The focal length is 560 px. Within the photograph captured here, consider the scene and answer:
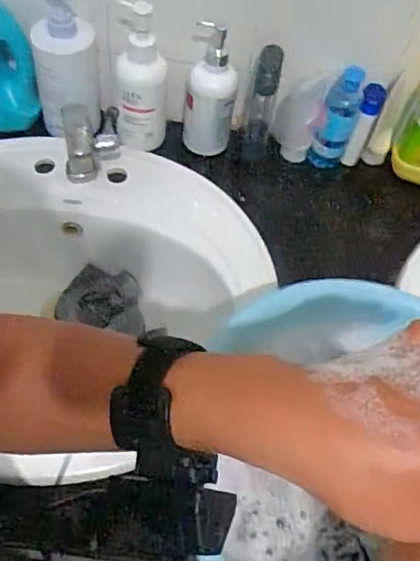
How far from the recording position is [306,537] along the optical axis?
516 mm

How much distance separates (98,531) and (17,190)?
43.5 cm

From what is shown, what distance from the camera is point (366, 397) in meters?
0.28

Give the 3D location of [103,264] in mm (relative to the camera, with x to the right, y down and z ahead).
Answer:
(-152, -24, 799)

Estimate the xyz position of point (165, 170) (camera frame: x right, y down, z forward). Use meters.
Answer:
(-0.065, -0.160, 0.797)

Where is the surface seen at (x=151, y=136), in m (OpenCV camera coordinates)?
(-0.084, -0.207, 0.784)

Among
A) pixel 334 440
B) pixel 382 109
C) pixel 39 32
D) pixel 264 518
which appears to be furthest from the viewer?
pixel 382 109

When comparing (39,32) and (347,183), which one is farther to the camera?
(347,183)

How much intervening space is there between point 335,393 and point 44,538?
382 mm

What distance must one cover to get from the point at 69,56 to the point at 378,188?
508 mm

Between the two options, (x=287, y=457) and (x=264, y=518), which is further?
(x=264, y=518)

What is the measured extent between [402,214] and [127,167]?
0.45 meters

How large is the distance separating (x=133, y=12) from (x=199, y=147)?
0.712 ft

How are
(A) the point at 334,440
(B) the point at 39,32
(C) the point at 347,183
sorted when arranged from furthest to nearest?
(C) the point at 347,183 → (B) the point at 39,32 → (A) the point at 334,440

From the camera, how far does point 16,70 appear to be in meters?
0.72

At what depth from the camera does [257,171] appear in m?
0.88

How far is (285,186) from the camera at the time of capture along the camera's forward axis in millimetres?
898

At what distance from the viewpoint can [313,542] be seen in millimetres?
514

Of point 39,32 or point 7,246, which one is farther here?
point 7,246

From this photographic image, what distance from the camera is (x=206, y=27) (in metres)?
0.69

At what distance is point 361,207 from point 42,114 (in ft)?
1.72

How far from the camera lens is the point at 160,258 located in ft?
2.56

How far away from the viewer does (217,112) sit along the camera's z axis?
0.76m
